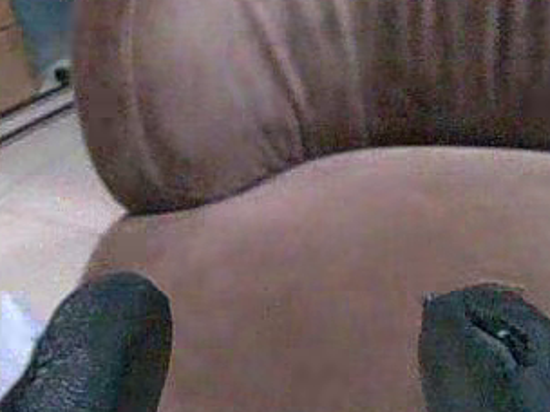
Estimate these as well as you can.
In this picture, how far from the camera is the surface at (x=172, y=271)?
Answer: About 66.2 cm.
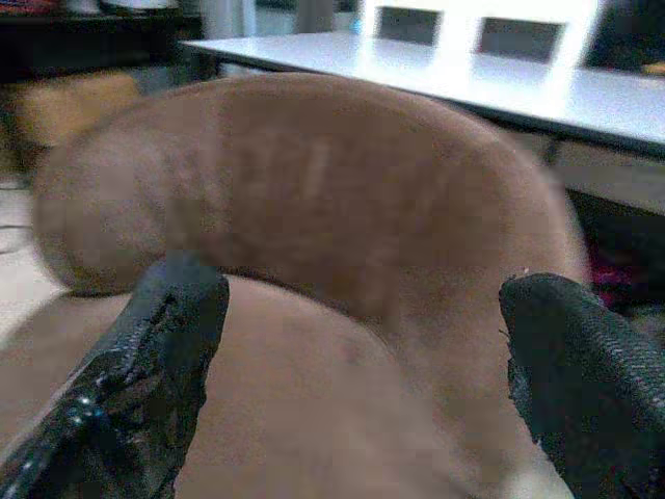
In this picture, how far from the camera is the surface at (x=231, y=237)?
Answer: About 78.2 cm.
